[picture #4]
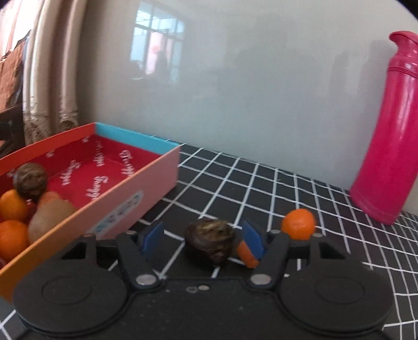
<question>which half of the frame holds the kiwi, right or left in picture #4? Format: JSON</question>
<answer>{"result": "left"}</answer>
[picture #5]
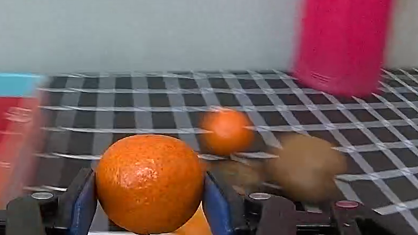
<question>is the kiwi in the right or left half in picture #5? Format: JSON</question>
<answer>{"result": "right"}</answer>
